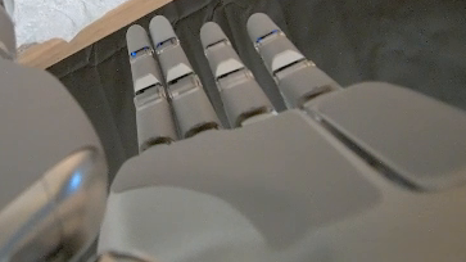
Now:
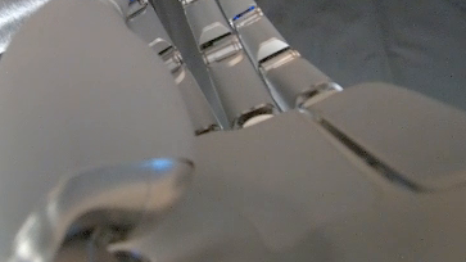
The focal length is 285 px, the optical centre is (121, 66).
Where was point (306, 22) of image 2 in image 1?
[448, 96]
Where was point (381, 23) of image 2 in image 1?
out of view
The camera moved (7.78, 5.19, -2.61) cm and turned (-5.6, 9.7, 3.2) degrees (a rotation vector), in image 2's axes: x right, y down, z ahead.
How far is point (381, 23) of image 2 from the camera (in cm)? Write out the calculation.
Match in image 1: out of view, so can't triangulate
Depth ≈ 54.6 cm
